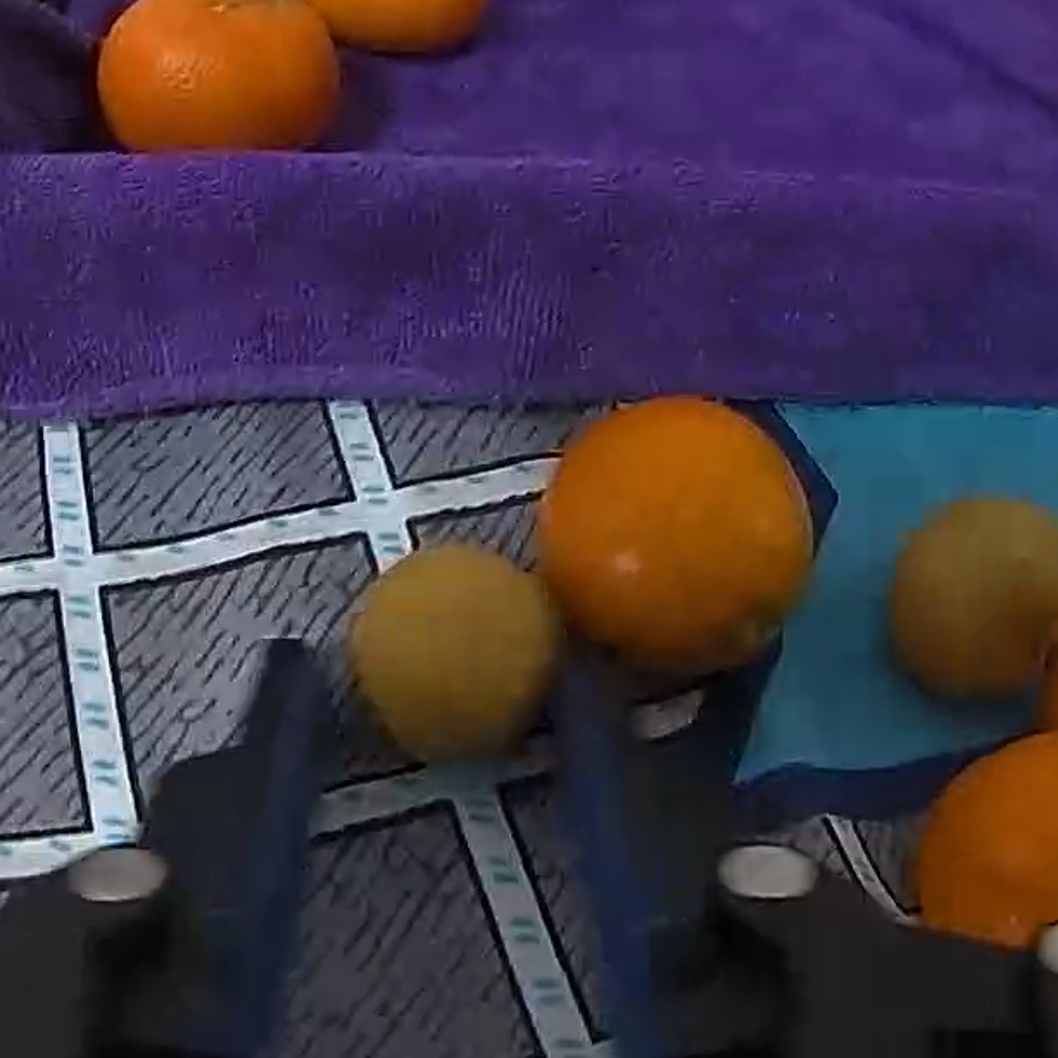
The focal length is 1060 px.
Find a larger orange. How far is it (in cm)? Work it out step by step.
Position in the image: (675, 530)
Endpoints: (559, 460), (798, 603)
Apparent size = √((798 − 559)² + (603 − 460)²) = 279 px
Actual size ≈ 3.3 cm
Depth = focal length × actual size / apparent size = 1060 × 3.3 / 279 = 12.5 cm
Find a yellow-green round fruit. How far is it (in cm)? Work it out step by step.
Position in the image: (456, 651)
Endpoints: (405, 556), (505, 746)
Apparent size = √((505 − 405)² + (746 − 556)²) = 215 px
Actual size ≈ 2.4 cm
Depth = focal length × actual size / apparent size = 1060 × 2.4 / 215 = 11.8 cm
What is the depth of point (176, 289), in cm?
13.8
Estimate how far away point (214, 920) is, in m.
0.074
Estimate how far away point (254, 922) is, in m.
0.074
